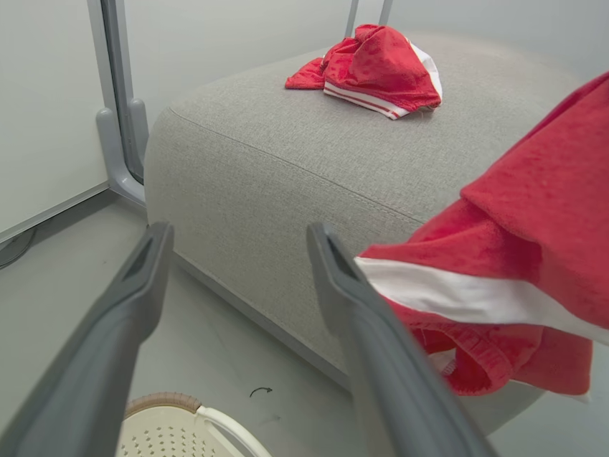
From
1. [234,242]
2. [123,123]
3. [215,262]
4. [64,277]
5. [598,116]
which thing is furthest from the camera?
[123,123]

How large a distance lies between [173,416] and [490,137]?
0.47m

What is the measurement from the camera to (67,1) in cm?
49.4

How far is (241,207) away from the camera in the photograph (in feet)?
1.35

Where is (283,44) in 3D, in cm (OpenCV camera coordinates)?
(-6.3, -58.1, 107.2)

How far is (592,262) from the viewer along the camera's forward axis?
16.9 cm

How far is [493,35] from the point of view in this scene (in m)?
1.20

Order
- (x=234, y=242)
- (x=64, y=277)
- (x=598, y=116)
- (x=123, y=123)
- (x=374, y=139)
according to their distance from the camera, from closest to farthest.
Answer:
(x=598, y=116)
(x=374, y=139)
(x=234, y=242)
(x=64, y=277)
(x=123, y=123)

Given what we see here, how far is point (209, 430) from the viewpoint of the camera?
0.34 m

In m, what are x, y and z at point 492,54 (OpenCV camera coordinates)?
(0.403, -0.375, 0.787)

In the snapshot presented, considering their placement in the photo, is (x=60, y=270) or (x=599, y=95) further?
(x=60, y=270)

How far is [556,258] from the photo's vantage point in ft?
0.57

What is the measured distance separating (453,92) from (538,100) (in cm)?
15.9

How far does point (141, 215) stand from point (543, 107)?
2.564 ft

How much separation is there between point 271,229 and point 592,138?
28.5cm

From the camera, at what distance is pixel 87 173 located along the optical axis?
2.201 ft

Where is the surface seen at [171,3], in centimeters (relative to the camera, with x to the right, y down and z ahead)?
(-27.1, -46.8, 66.4)

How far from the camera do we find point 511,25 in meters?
1.17

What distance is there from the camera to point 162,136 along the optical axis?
1.520ft

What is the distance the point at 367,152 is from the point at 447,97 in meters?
0.21

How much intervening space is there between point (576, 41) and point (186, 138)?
4.163 feet

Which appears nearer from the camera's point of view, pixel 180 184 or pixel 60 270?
pixel 180 184

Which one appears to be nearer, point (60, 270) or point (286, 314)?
point (286, 314)
